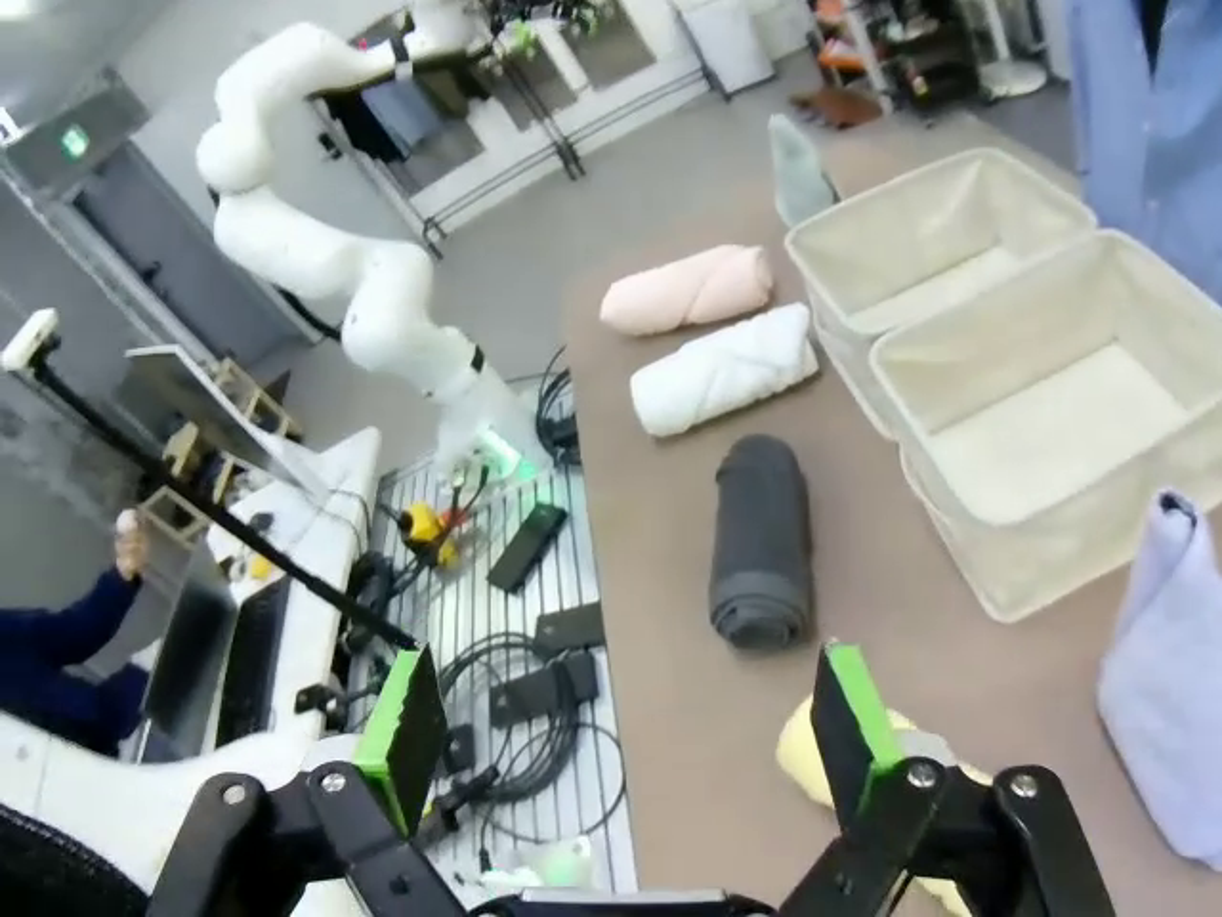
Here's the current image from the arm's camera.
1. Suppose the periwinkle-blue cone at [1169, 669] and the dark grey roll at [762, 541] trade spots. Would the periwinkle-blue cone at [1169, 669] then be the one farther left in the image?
yes
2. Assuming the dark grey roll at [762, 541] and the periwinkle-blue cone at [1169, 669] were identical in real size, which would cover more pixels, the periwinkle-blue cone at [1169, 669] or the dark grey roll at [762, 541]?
the periwinkle-blue cone
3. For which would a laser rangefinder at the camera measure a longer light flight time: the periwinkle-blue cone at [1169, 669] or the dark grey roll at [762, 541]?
the dark grey roll
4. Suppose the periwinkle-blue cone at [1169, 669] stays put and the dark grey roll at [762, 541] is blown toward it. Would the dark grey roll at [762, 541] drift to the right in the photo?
yes
